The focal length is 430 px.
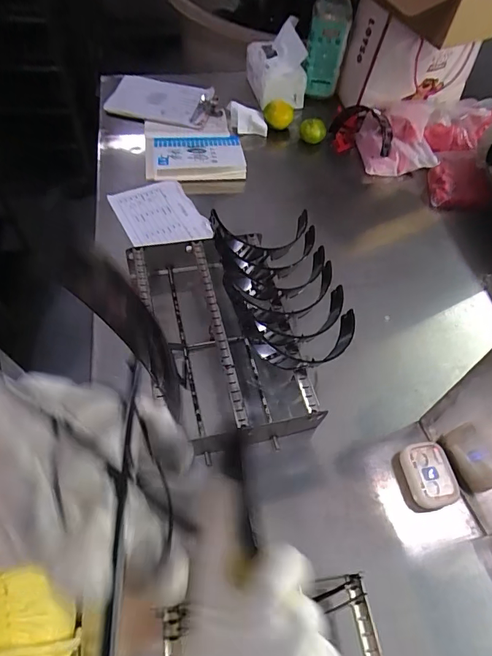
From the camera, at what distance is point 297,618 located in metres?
0.19

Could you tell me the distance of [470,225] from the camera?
90.0 cm

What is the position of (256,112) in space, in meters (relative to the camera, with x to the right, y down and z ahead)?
(0.021, -0.445, 0.891)

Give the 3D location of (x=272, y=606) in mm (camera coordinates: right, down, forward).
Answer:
(12, 123, 191)

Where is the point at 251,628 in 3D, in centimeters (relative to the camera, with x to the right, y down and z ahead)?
(0.2, 13.1, 18.9)

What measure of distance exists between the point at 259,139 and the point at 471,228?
482 mm

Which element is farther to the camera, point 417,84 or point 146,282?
point 417,84

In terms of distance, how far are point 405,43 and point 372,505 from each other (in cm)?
85.7

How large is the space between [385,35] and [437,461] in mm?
764

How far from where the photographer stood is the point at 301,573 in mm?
215

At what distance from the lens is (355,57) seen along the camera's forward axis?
35.21 inches

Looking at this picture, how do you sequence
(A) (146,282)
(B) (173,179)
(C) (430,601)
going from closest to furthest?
(C) (430,601) → (A) (146,282) → (B) (173,179)

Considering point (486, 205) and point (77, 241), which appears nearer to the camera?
point (486, 205)

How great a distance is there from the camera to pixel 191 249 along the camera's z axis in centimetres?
64.5

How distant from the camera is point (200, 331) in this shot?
774 mm

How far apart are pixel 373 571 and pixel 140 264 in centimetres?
50.2

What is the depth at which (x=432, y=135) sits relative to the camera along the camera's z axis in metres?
0.91

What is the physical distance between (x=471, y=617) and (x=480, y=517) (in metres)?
0.10

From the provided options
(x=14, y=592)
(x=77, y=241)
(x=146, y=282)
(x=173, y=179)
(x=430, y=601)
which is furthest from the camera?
(x=77, y=241)

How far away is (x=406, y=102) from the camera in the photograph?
93.4 cm

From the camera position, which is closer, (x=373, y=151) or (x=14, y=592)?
(x=14, y=592)

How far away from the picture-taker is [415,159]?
850 mm

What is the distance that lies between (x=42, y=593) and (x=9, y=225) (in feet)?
4.61
